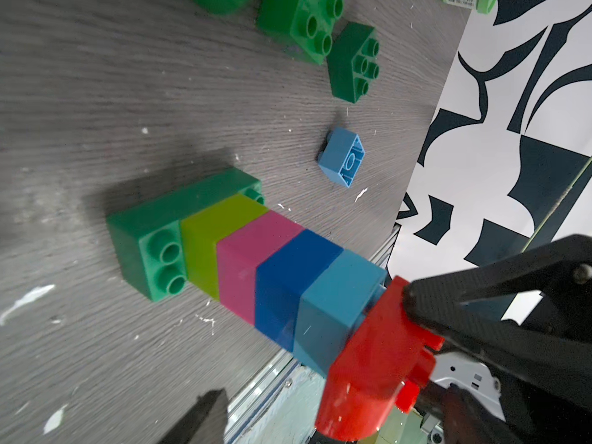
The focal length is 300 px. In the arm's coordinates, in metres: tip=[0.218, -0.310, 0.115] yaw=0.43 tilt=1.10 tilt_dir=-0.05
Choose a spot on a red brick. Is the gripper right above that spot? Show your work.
Red brick: pixel (373, 366)
Going straight down, the gripper lands at: (332, 407)
Offset right in the picture ≈ 0.012 m
Offset up in the picture ≈ 0.017 m
Picture right, in the arm's axes = (cos(yaw), sin(yaw)) = (cos(0.43), sin(0.43)) = (0.909, 0.417)
Picture up, in the arm's axes = (-sin(yaw), cos(yaw)) = (-0.417, 0.909)
Move = offset right × picture right + offset up × picture up = 0.012 × (0.909, 0.417) + 0.017 × (-0.417, 0.909) = (0.004, 0.020) m
Target = tip + move = (0.218, -0.310) + (0.004, 0.020) = (0.222, -0.290) m
Length of the move = √(0.004² + 0.020²) = 0.02040 m
Lined up (within 0.02 m)? 0.02040 ≥ 0.02, so no
